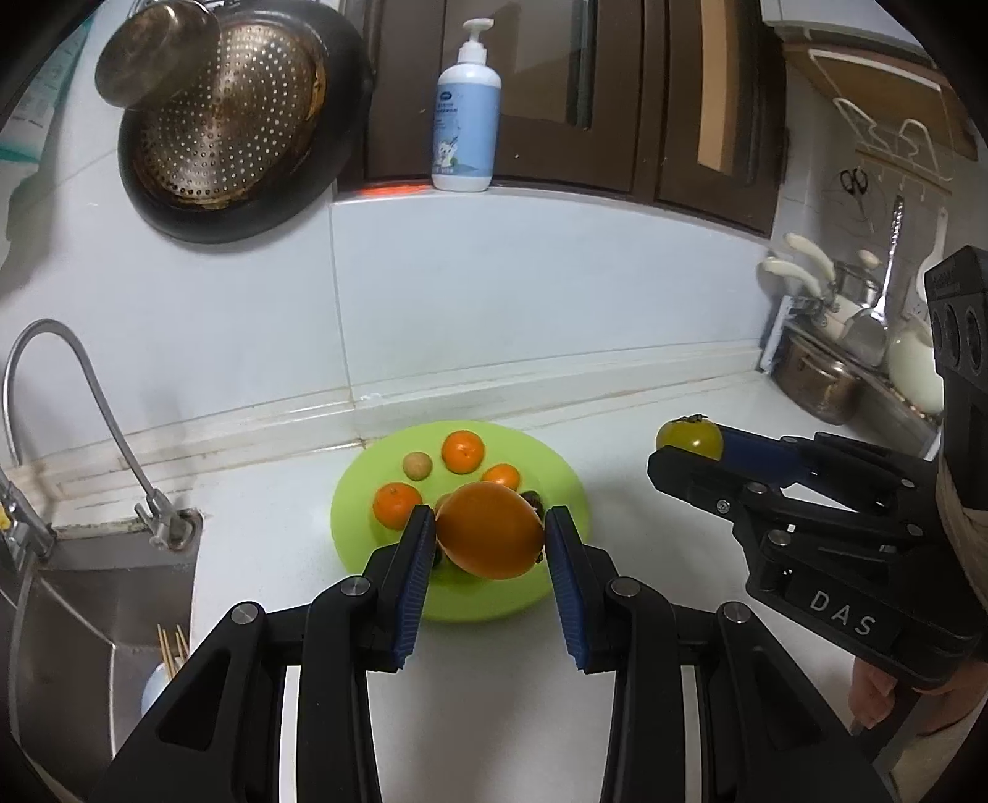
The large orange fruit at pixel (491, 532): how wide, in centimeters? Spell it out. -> Three centimetres.
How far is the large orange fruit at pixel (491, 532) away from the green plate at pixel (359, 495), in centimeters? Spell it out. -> Twenty-four centimetres.
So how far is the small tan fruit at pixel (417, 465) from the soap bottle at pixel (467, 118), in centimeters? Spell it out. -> Thirty-two centimetres.
